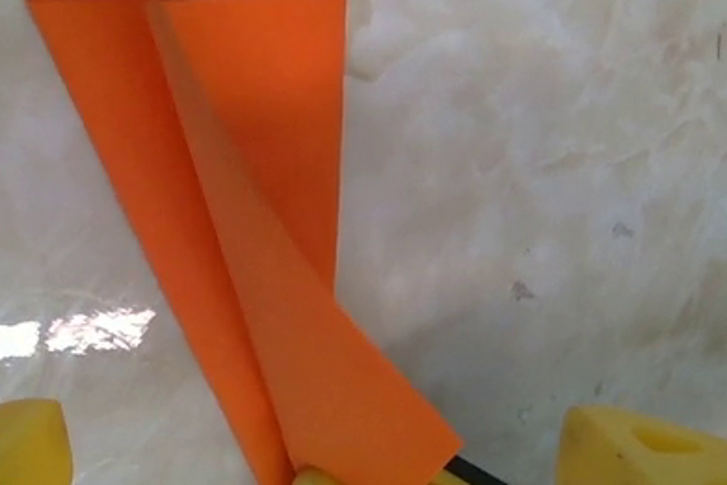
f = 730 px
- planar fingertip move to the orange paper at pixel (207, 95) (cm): left 2.5 / up 1.5
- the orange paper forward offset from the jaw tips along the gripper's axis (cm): 8.7
